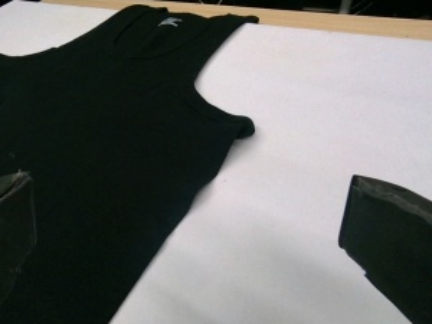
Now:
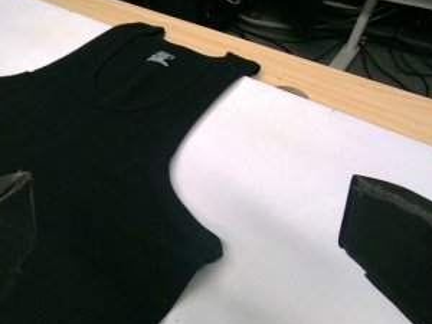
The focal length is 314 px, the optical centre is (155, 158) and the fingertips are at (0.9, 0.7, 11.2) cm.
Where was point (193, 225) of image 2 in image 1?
[222, 115]
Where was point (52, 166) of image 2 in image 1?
[88, 102]
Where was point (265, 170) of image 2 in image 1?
[279, 76]
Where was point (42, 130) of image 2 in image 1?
[75, 81]
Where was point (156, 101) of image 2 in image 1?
[172, 48]
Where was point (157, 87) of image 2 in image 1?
[171, 39]
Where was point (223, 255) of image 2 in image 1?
[255, 132]
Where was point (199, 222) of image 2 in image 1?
[227, 113]
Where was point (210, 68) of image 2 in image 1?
[215, 21]
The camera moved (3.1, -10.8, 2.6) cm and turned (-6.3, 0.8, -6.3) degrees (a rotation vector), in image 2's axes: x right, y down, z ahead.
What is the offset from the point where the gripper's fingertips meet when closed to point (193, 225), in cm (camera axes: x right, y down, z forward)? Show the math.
Match in image 1: (222, 115)
Lens distortion: small
With the camera's turn undone = (222, 115) rotated by (6.3, -0.8, 6.3) degrees = (225, 87)
Disparity in y = 87 − 225 = -138 px
Pixels from centre = 87 − 158 = -71 px
Depth = (focal length × move down − pixels from centre × move ahead) / disparity = (314 × (-10.8) − (-71) × 2.6) / (-138) = (-3391.2 − (-184.6)) / (-138) = -3206.6 / (-138) = 23.2 cm
Right of the camera = (x − centre x) × depth / focal length = (193 − 155) × 23.2 / 314 = 2.8 cm
Down from the camera = (y − centre y) × depth / focal length = (225 − 158) × 23.2 / 314 = 5.0 cm
From the fingertips = (right, down, depth) − fingertips = (2.8, 5.0, 23.2) − (0.9, 0.7, 11.2) = (1.9, 4.3, 12.0) cm
Would closing now pinch that exact spot? no
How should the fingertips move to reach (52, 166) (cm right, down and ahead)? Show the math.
Match in image 1: (88, 102)
Lens distortion: small
With the camera's turn undone = (88, 102) rotated by (6.3, -0.8, 6.3) degrees = (90, 58)
Disparity in y = 58 − 166 = -108 px
Pixels from centre = 58 − 158 = -100 px
Depth = (focal length × move down − pixels from centre × move ahead) / disparity = (314 × (-10.8) − (-100) × 2.6) / (-108) = (-3391.2 − (-260)) / (-108) = -3131.2 / (-108) = 29.0 cm
Right of the camera = (x − centre x) × depth / focal length = (52 − 155) × 29.0 / 314 = -9.5 cm
Down from the camera = (y − centre y) × depth / focal length = (166 − 158) × 29.0 / 314 = 0.7 cm
From the fingertips = (right, down, depth) − fingertips = (-9.5, 0.7, 29.0) − (0.9, 0.7, 11.2) = (-10.4, 0.0, 17.8) cm
Would closing now pinch that exact spot? no
